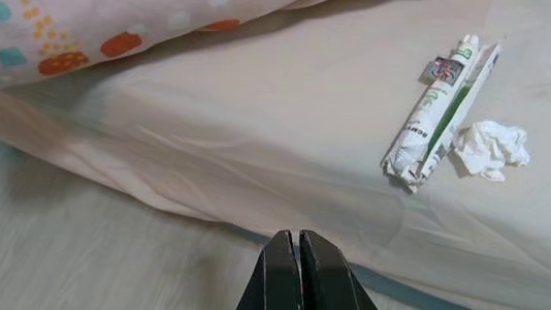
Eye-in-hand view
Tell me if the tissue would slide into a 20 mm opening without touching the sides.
no
